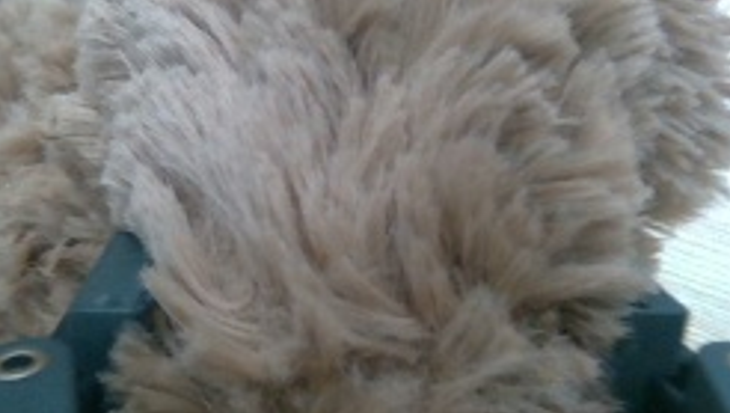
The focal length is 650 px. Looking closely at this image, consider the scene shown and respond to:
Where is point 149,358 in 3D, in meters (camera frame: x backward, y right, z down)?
(-0.072, -0.025, 0.017)

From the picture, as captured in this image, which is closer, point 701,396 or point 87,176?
point 701,396

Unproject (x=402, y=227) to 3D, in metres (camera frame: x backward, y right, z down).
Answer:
(-0.075, 0.004, 0.002)

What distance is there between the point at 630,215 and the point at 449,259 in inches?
0.85

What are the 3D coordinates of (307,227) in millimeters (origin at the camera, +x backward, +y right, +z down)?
(-75, -7, 2)

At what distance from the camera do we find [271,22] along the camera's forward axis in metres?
0.087

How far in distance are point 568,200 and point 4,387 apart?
0.213ft

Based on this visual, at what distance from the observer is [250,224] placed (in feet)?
0.250

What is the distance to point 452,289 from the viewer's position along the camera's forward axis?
7.4 centimetres

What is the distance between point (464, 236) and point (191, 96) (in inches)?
1.56

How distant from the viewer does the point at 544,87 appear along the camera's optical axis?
0.082m

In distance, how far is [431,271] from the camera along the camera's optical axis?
7.4cm

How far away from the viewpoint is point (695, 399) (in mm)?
71

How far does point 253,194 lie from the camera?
0.077m

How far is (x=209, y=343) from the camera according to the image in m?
0.070

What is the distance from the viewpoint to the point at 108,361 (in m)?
0.072

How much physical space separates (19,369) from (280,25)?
0.054 meters

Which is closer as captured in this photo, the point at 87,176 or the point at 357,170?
the point at 357,170
